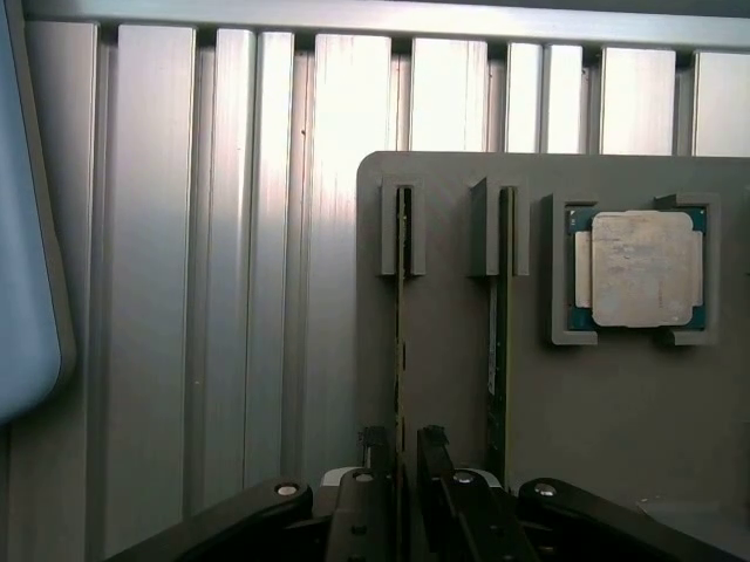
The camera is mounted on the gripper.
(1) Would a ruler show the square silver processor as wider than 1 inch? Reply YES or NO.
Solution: YES
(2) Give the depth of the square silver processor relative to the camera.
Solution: The depth at the square silver processor is 6.7 inches.
